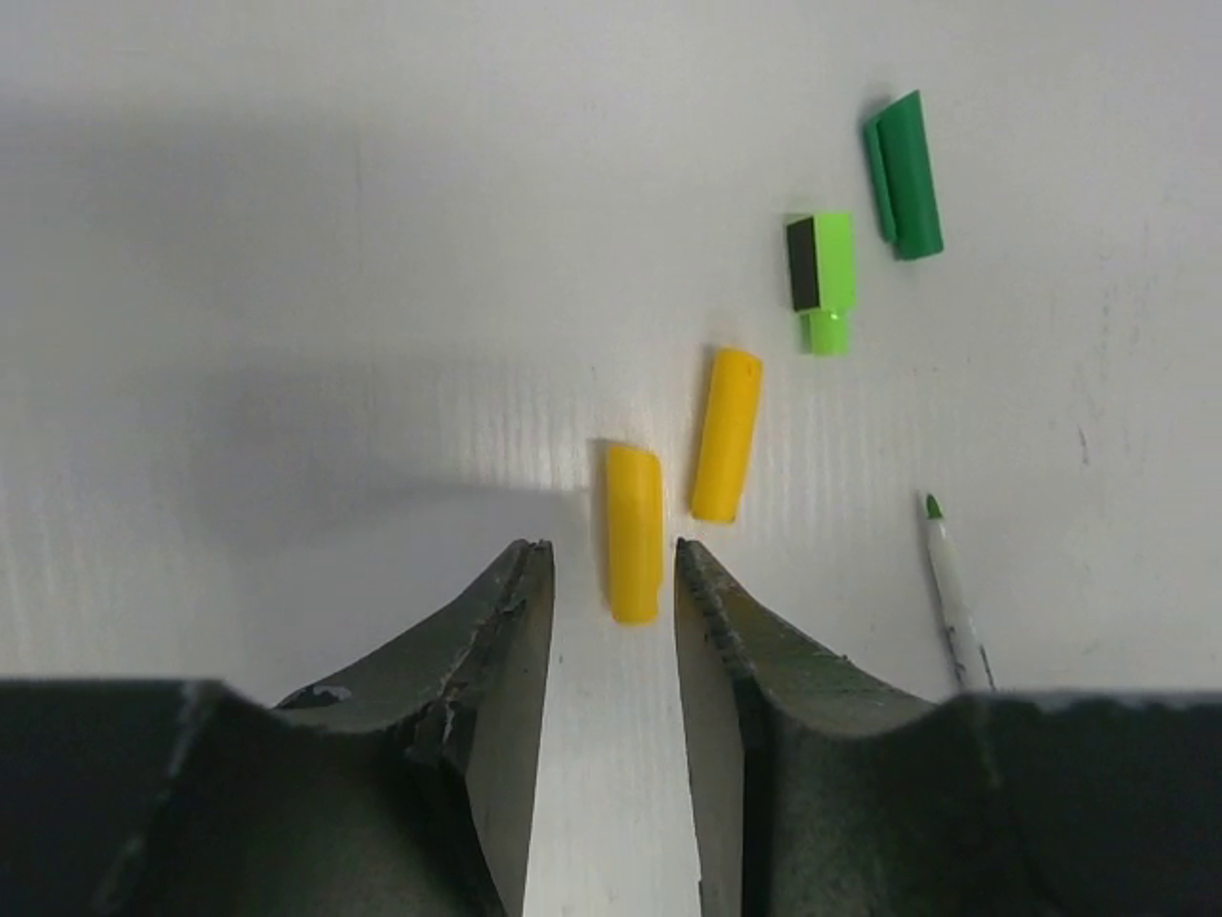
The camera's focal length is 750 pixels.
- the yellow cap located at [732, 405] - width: 1.1 centimetres
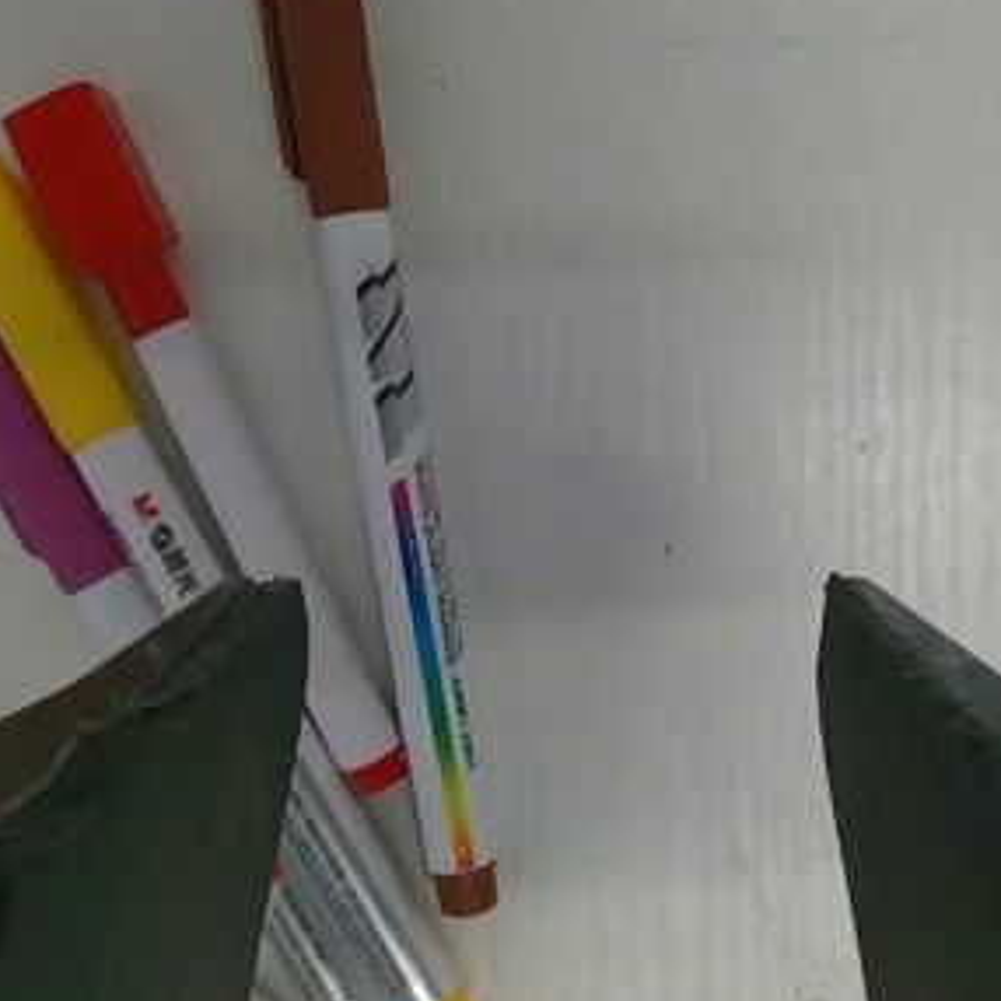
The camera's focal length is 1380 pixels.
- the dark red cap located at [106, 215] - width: 1.4 centimetres
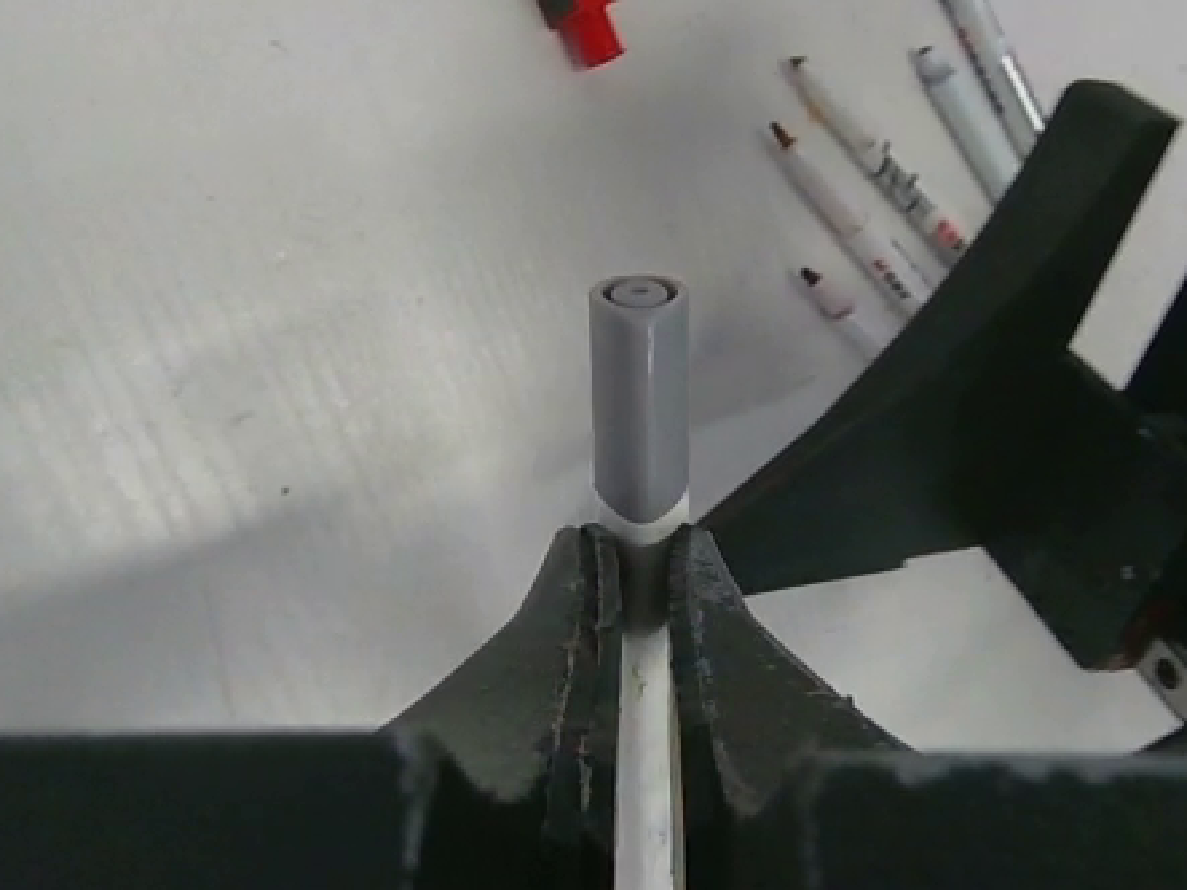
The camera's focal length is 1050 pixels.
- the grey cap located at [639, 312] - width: 1.2 centimetres
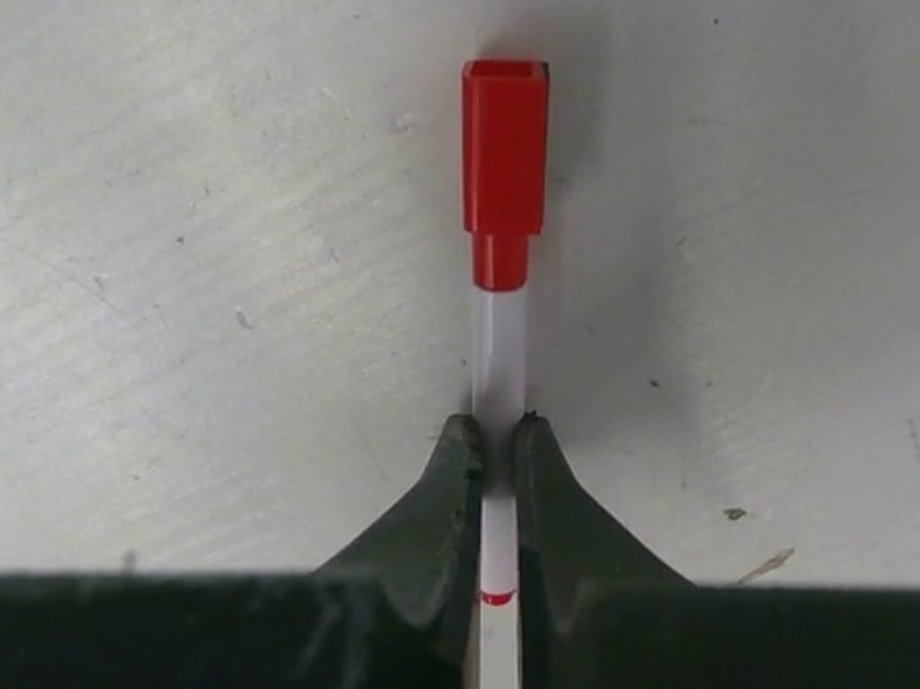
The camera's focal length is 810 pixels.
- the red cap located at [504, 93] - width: 1.1 centimetres
